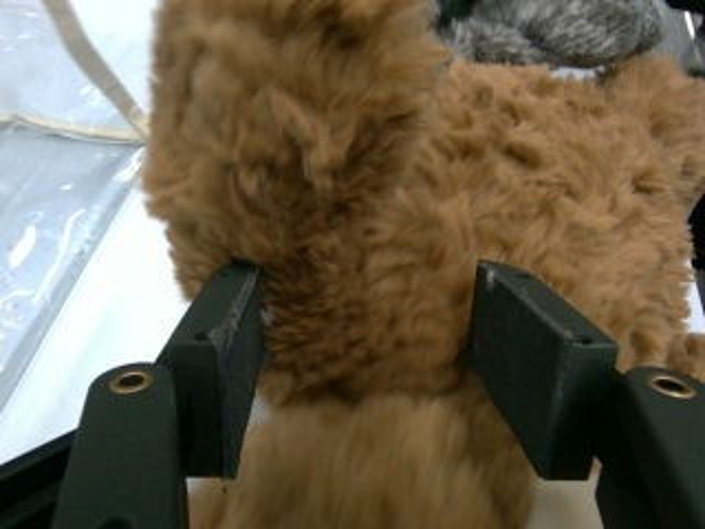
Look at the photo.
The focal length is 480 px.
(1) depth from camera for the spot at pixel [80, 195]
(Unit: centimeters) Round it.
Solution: 27 cm
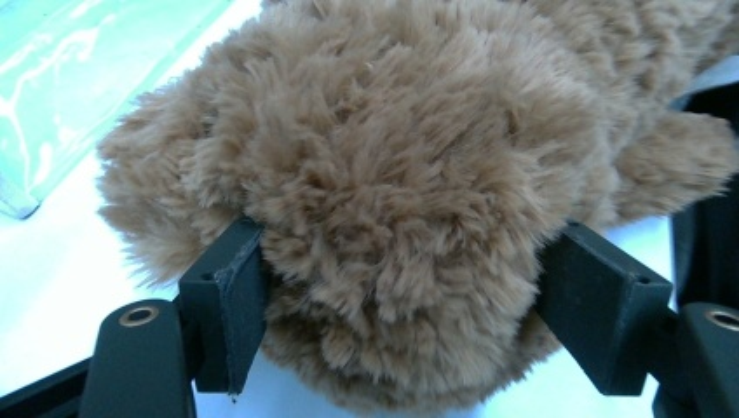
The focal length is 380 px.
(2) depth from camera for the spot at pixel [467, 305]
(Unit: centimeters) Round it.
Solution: 8 cm
